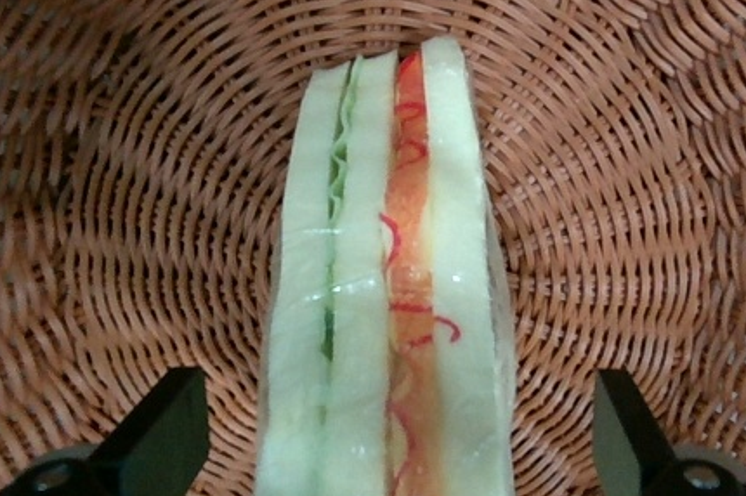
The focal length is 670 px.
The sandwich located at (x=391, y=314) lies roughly 2.8 centimeters from the fingertips.
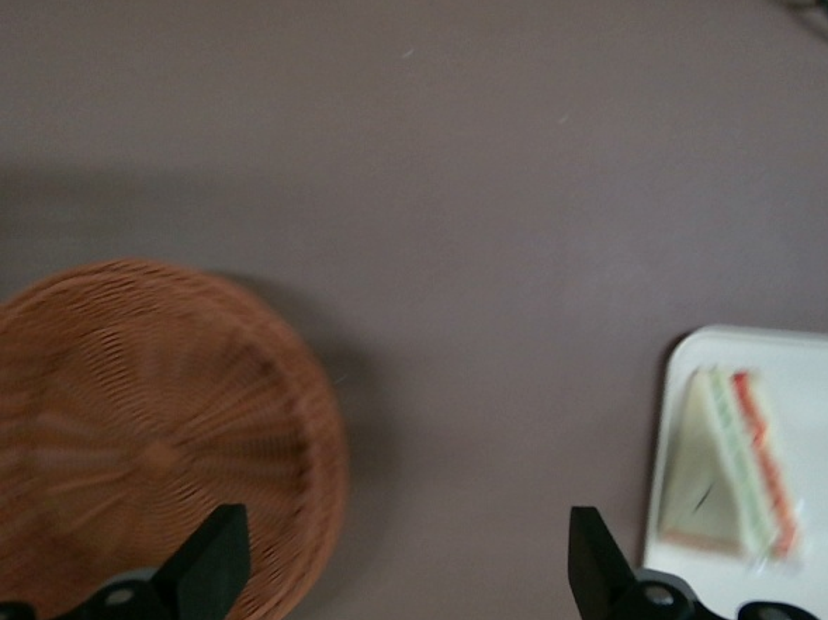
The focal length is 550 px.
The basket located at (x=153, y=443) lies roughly 34.2 centimeters from the fingertips.
